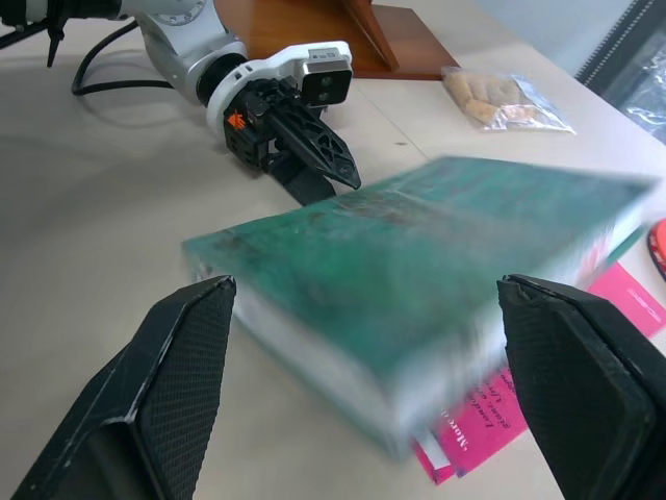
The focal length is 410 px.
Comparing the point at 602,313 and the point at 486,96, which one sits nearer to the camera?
the point at 602,313

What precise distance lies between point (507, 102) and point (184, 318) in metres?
0.512

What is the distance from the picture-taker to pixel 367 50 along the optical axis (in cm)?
47.1

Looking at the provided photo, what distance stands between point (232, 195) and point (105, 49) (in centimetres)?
19.4

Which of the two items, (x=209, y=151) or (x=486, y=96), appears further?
(x=486, y=96)

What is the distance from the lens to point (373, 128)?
386 mm

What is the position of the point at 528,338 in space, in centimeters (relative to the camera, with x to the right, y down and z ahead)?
(4.2, 1.9, 8.6)

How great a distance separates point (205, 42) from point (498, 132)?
317mm

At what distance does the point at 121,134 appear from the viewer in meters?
0.297

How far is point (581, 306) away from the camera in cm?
7.4

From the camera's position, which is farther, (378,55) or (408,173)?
(378,55)

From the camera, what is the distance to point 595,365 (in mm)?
65

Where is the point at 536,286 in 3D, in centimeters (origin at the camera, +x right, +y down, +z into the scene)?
(4.5, 0.8, 8.8)

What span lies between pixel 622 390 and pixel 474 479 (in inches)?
7.09

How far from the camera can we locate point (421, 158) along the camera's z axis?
1.240ft

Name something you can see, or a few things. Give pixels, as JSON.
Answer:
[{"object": "book", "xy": [416, 261]}]

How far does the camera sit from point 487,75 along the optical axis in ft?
1.675

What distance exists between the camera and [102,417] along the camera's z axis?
0.056 meters
